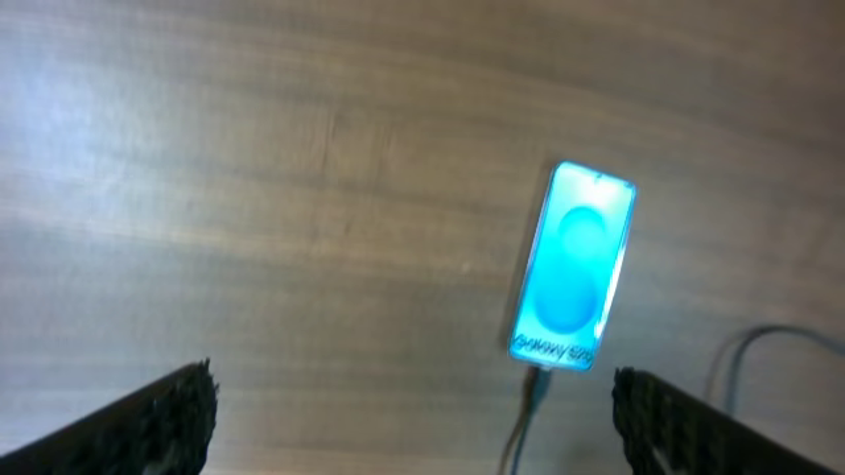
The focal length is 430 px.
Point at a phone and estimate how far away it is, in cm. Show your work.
Location: (573, 265)
Edges: (548, 366), (598, 172)
Size in pixels = √((598 - 548)² + (366 - 172)²) = 200 px
Actual size ≈ 14.8 cm
Distance = focal length × actual size / size in pixels = 430 × 14.8 / 200 = 31.8 cm
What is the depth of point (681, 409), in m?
0.077
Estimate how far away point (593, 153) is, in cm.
32.4
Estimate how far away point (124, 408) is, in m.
0.069
